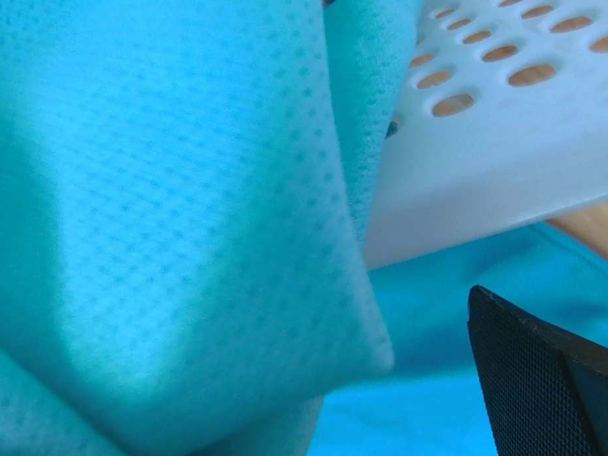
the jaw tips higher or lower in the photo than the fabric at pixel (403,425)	Higher
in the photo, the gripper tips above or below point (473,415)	Above
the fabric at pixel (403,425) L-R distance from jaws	Right 1.1 inches
